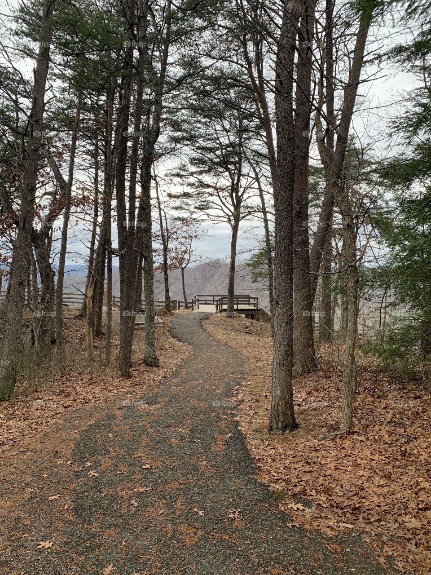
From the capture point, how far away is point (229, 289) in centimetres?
2259

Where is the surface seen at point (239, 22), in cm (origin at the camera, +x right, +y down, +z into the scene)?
(58, -641, 845)

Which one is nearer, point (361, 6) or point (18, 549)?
point (18, 549)

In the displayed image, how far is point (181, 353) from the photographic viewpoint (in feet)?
44.1

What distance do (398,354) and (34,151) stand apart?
28.3 ft

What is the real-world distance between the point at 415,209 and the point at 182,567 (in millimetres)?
5918

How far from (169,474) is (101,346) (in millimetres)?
10494

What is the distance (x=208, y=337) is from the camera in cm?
1669

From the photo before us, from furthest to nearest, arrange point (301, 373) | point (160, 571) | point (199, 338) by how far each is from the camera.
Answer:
point (199, 338) → point (301, 373) → point (160, 571)

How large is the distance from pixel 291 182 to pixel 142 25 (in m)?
7.03

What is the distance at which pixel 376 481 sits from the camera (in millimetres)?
4199

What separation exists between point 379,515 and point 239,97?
794 centimetres

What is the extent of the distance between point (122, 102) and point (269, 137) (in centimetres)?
538

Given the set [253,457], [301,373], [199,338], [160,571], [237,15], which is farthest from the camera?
[199,338]

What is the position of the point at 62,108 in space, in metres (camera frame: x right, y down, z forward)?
(-5.33, -6.21, 12.16)

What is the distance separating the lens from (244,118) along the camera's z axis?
8.46 metres

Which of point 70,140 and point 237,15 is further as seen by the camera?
point 70,140

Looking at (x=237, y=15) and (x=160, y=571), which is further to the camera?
(x=237, y=15)

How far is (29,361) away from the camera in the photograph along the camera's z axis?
10203 mm

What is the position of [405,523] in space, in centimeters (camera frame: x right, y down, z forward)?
(192, 238, 353)

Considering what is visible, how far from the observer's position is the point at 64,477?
15.6 feet

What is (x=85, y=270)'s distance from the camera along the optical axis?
45.0 feet

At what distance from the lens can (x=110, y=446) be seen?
5.70m
